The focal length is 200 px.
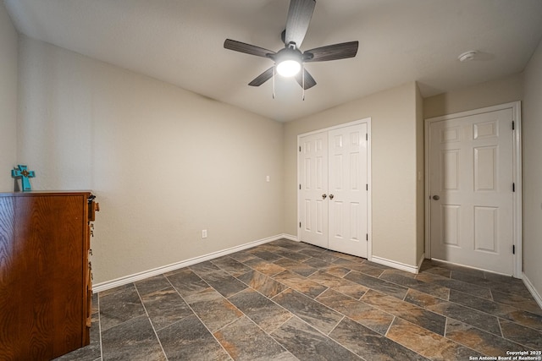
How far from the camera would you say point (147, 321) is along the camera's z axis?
1.64 meters

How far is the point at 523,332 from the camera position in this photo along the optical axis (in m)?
1.49

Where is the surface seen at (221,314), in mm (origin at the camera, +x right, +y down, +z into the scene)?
(-434, 1172, 1746)

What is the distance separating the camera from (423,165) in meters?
2.93

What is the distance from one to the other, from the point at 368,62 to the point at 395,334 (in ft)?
8.22

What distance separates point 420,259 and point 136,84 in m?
4.27

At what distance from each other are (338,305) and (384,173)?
1847 millimetres

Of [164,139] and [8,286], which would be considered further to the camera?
[164,139]

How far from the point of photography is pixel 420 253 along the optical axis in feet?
9.05

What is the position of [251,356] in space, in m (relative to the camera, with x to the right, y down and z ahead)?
(-0.13, 1.16, 1.32)

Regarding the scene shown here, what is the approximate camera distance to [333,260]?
9.70 ft

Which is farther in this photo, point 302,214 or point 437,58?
point 302,214

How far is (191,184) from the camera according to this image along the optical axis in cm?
283

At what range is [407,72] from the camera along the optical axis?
2314 mm

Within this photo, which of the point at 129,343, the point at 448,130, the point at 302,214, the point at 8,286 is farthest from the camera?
the point at 302,214

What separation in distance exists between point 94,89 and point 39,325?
2.08 metres

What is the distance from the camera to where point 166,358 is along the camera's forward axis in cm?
130

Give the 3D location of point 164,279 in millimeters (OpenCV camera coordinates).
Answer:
(-1261, 1176, 2365)

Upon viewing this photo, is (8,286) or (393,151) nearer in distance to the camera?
(8,286)

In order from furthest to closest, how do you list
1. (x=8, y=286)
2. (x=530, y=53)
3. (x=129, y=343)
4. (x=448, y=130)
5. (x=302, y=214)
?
(x=302, y=214), (x=448, y=130), (x=530, y=53), (x=129, y=343), (x=8, y=286)

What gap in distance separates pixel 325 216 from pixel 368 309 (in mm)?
1803

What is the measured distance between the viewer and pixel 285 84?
2.58m

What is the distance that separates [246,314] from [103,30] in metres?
2.76
